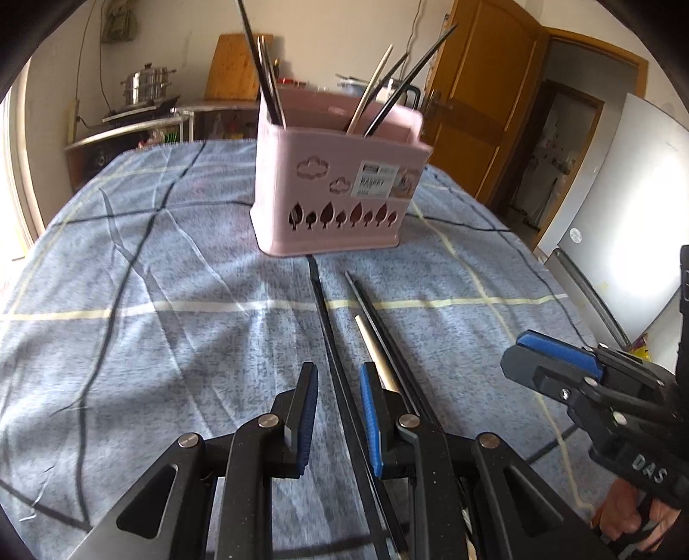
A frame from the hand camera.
### Please report the distance between the lens and the point at 252,303. (Unit: centimetres)
17.7 cm

### What's the depth to the cloth at 172,267? (Unit: centimetres)
18.3 cm

### Measure the straight-line distance from the black chopstick at 327,319 to the cloth at 172,267. (Unit: centimetres)
13.4 cm

### Where along the depth axis is the black chopstick at 327,319, counting from the camera? (Unit: centimetres)
18.6 cm

### Along the viewing direction, how far away is the point at 321,104? (Unit: centimetres)
20.9 cm

### How far away from the viewer does the point at 525,173 sit? (Unit: centimetres)
244.3 cm

### Is the point at 364,506 in excess of 30 cm from the lens? Return a boolean.
false

